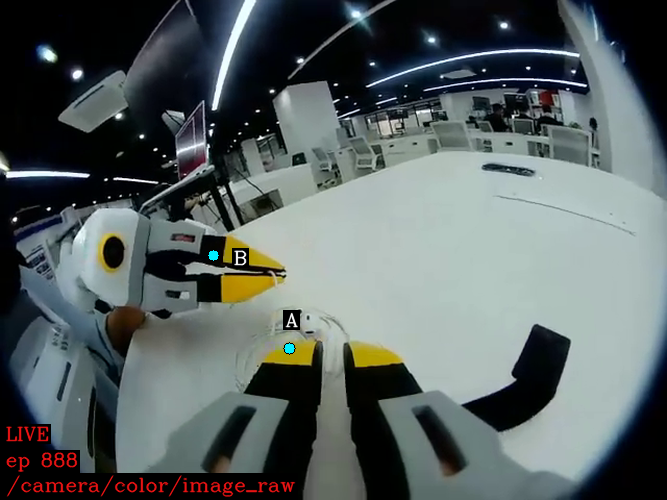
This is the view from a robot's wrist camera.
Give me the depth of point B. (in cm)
Depth: 14.9cm.
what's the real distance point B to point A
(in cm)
It's about 9.4cm.
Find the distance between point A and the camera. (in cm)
Maybe 10.2cm.
